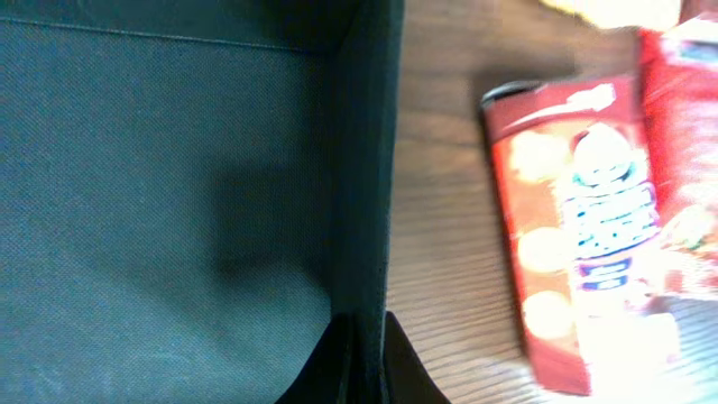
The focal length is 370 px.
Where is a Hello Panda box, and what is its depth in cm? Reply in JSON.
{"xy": [564, 125], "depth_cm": 15.8}
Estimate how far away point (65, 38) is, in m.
0.116
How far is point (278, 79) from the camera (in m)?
0.139
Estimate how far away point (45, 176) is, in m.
0.114
